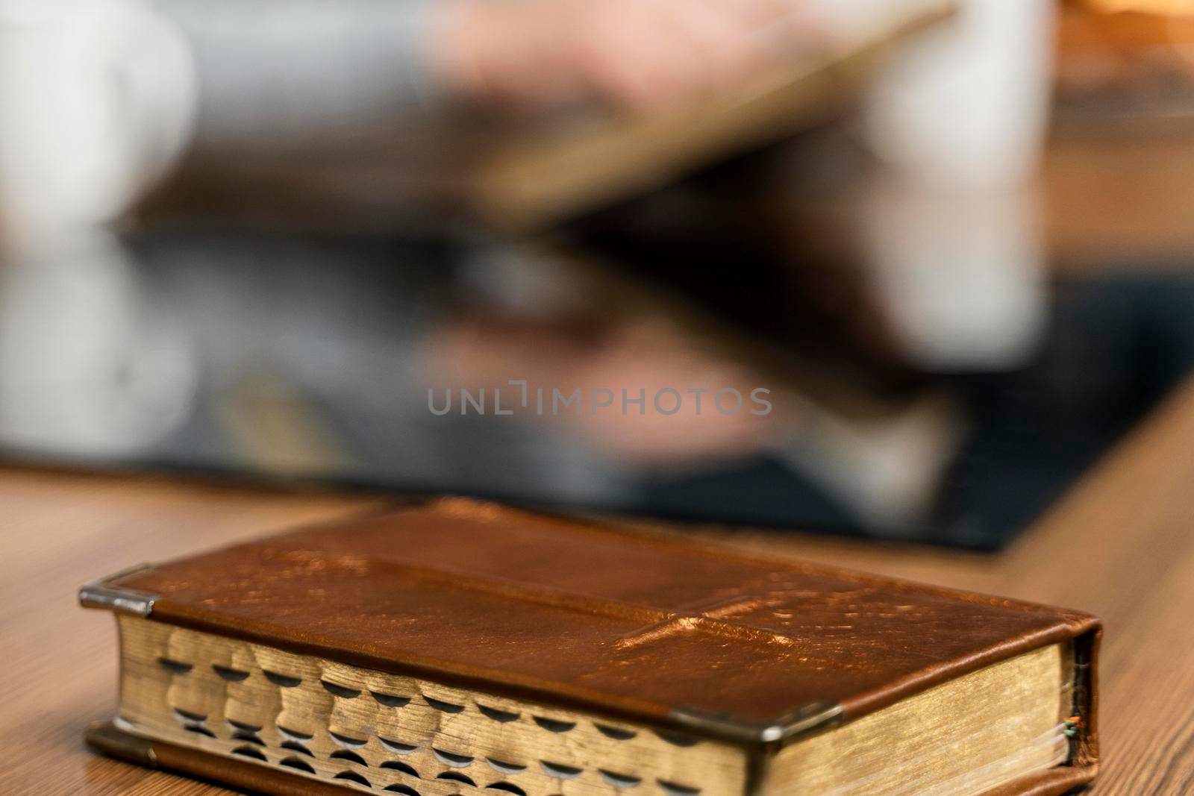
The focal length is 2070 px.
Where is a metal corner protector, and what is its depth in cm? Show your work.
Position in the image: (117, 594)
Edge pixels: (79, 593), (159, 596)
Size in pixels = √((159 − 79)² + (596 − 593)²) = 80 px
Actual size ≈ 1.6 cm
Distance = focal length × actual size / size in pixels = 2070 × 1.6 / 80 = 41.4 cm
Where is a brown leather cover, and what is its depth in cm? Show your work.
Position in the image: (604, 614)
Edge pixels: (124, 578), (1092, 664)
Size in pixels = √((1092 − 124)² + (664 − 578)²) = 972 px
Actual size ≈ 18.8 cm
Distance = focal length × actual size / size in pixels = 2070 × 18.8 / 972 = 40.0 cm
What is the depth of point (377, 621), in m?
0.401
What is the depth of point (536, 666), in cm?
37.5
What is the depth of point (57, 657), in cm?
50.1
